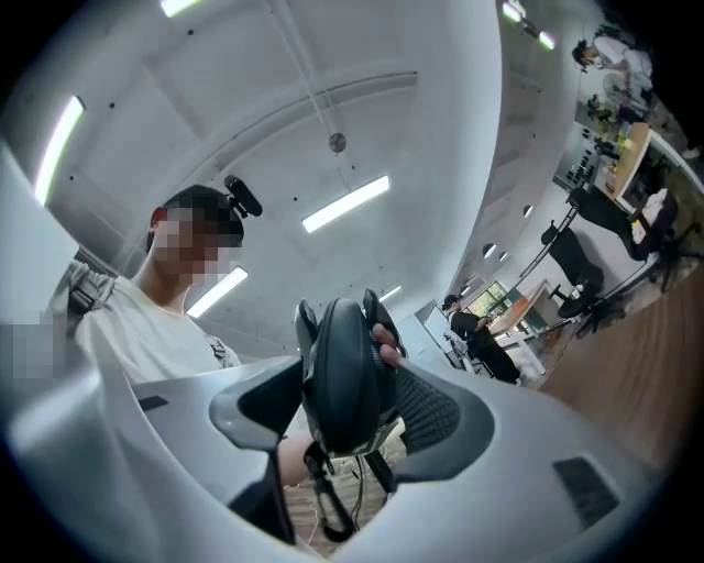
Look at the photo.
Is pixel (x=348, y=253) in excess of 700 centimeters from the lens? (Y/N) N
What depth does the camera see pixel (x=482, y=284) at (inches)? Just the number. 263.2
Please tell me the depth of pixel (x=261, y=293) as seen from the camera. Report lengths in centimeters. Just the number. 341.1
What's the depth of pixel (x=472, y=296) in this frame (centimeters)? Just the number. 669.1
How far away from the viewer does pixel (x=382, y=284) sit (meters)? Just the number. 5.450
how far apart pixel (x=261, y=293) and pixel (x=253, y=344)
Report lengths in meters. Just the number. 2.030
